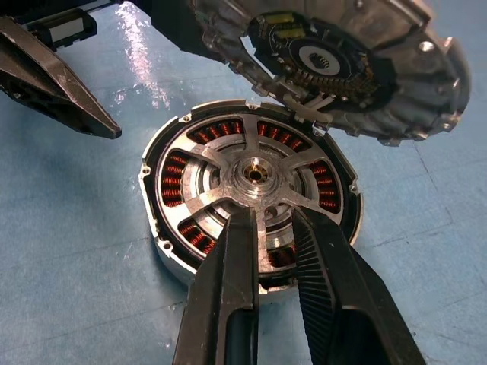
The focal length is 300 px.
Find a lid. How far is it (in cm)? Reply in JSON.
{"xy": [359, 66], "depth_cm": 9.4}
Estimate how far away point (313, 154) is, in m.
0.134
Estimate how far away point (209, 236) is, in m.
0.122
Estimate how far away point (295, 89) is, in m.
0.128
